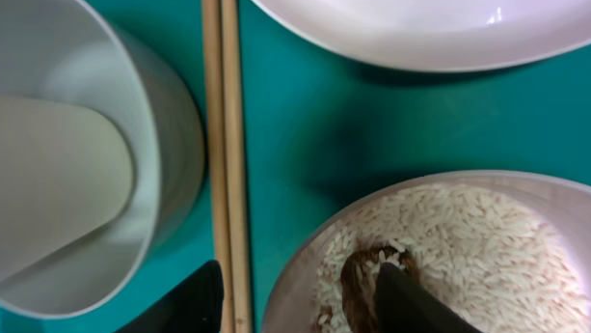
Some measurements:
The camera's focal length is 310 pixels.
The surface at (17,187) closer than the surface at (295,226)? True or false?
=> true
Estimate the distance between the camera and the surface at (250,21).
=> 0.13 m
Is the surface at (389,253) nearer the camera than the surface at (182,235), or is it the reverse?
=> the surface at (389,253)
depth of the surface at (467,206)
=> 0.11 m
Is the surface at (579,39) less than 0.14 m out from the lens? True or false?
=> true
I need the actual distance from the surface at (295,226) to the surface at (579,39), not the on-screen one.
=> 0.12 m
